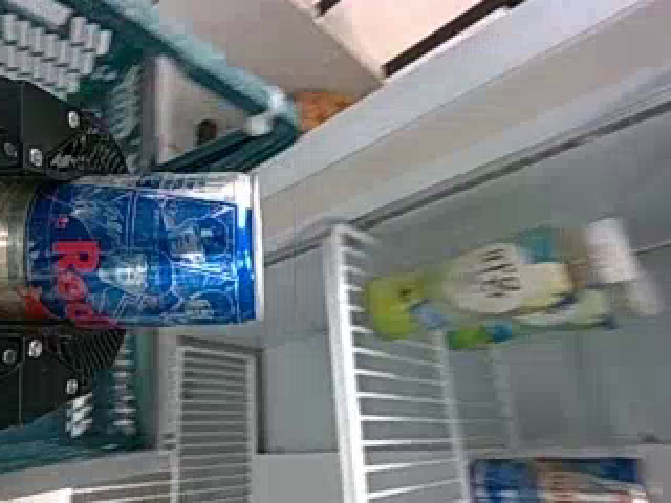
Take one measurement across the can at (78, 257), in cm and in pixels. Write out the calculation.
Real size ~ 4.6 cm
Endpoints: (78, 181), (78, 325)
Apparent size = 325 - 181 = 144 px
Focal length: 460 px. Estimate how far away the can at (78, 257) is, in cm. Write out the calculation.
Distance = focal length * real size / apparent size = 460 * 4.6 / 144 = 14.7 cm
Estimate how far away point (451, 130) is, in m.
0.29
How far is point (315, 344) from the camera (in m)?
0.80
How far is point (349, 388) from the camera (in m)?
0.33
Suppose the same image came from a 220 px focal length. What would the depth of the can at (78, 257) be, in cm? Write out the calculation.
Distance = focal length * real size / apparent size = 220 * 4.6 / 144 = 7.0 cm
